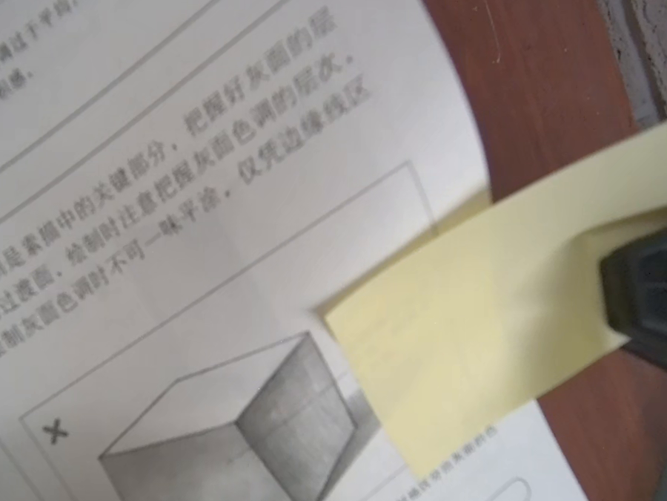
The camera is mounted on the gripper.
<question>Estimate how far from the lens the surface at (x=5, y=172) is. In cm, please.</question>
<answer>8.5 cm</answer>
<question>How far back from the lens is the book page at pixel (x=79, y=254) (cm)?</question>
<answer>9.1 cm</answer>
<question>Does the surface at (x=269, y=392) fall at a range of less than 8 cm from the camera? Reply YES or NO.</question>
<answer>NO</answer>
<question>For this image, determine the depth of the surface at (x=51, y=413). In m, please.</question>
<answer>0.084 m</answer>
